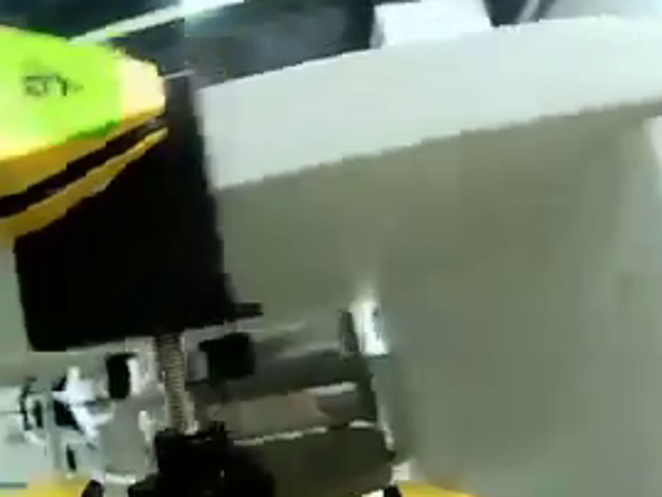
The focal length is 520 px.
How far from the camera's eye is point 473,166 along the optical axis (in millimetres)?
130

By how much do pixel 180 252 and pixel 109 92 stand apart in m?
0.04

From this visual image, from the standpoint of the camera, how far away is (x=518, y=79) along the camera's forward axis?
107 millimetres

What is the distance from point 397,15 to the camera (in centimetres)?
325.4

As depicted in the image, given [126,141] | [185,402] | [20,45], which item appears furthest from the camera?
[185,402]

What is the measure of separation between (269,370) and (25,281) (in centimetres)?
116.7

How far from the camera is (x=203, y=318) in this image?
3.95 inches

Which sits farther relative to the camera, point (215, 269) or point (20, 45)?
point (215, 269)

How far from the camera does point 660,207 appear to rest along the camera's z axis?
4.58 inches

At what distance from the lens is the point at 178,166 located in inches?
4.03

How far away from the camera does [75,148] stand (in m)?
0.08

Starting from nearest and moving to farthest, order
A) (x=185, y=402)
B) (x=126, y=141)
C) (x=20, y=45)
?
(x=20, y=45) < (x=126, y=141) < (x=185, y=402)

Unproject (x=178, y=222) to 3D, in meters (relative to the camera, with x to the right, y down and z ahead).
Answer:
(-0.031, -0.005, 0.102)

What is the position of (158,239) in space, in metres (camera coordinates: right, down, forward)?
(-0.035, -0.002, 0.101)

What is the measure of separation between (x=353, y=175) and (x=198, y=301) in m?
0.05

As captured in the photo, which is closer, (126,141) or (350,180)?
(126,141)

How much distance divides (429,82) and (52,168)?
0.08 metres

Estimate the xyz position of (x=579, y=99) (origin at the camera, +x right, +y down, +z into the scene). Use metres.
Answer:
(0.058, -0.033, 0.107)

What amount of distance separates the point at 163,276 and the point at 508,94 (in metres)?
0.08

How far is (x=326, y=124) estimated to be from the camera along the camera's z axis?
10.7cm

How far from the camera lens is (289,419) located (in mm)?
1212

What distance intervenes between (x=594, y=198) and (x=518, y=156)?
4.0cm

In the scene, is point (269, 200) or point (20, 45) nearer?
point (20, 45)
